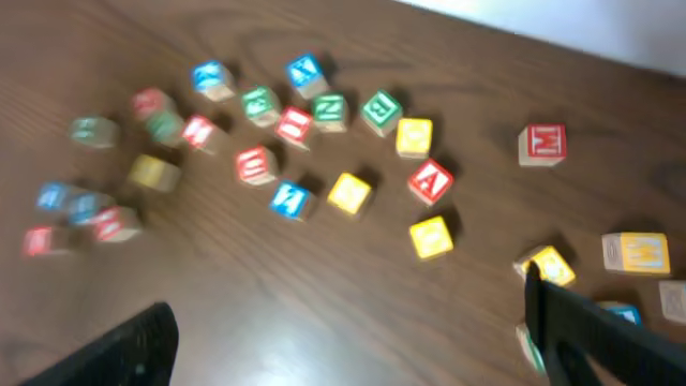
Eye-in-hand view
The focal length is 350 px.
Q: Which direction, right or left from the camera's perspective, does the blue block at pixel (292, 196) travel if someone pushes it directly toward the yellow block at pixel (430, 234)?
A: right
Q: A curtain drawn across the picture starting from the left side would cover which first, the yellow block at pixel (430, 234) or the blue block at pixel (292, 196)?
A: the blue block
